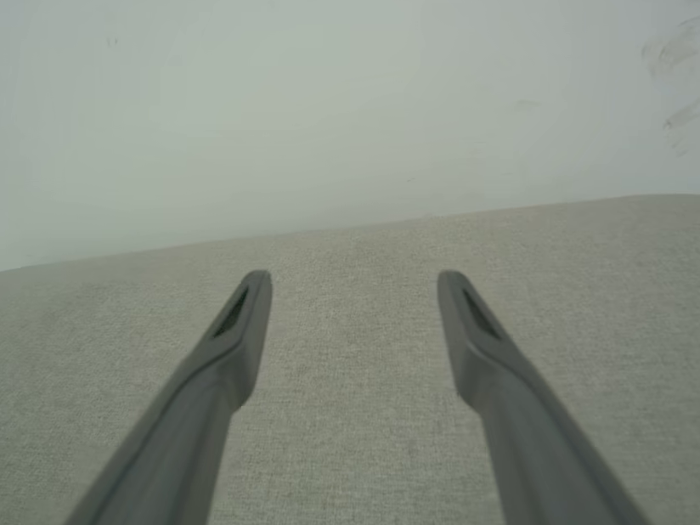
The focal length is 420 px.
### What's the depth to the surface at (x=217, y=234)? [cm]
Roughly 72.2 cm from the viewpoint.

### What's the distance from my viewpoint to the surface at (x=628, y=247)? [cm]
Its depth is about 35.9 cm.

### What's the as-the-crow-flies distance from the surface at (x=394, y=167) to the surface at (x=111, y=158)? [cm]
Best guess: 45.8 cm.

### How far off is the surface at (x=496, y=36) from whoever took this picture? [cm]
Somewhere near 52.0 cm.

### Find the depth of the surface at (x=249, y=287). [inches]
Depth: 3.9 in.

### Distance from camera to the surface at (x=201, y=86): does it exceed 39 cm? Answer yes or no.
Yes

